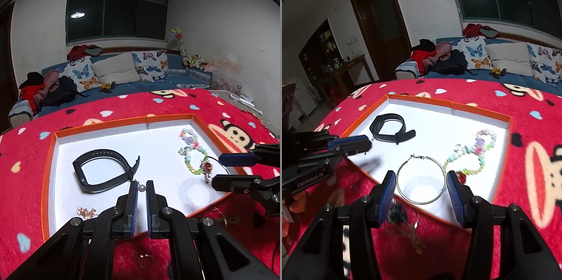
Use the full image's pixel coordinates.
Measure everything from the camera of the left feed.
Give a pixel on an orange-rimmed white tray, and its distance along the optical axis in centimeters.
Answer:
[99,126], 23.7 centimeters

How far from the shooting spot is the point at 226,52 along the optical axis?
1.382 metres

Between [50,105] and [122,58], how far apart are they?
3.491 ft

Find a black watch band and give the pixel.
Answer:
[102, 170]

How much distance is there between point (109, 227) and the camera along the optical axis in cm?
6.2

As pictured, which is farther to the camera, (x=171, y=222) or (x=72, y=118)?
(x=72, y=118)

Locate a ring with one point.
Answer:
[146, 257]

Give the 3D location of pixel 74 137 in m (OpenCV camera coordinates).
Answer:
(-0.123, -0.006, 0.228)

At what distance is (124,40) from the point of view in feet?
6.348

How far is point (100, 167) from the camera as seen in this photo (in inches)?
7.71

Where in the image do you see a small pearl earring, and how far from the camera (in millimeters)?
(142, 188), 129 millimeters

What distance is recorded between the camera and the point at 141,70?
163.5cm

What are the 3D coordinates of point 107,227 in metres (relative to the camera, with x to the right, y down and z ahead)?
(-0.019, 0.049, 0.061)

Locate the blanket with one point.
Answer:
(13,164)

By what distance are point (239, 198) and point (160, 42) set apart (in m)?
3.070

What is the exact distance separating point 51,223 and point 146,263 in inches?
4.83

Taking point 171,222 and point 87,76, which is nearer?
point 171,222

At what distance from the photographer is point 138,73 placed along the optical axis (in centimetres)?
165.5

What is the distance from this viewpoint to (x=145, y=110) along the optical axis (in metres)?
0.340

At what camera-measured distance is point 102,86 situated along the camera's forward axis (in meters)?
1.351

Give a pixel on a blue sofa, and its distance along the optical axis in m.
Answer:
(143, 86), 1.474 m

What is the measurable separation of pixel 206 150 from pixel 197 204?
0.393 ft

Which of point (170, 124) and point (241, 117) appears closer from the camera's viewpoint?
point (170, 124)
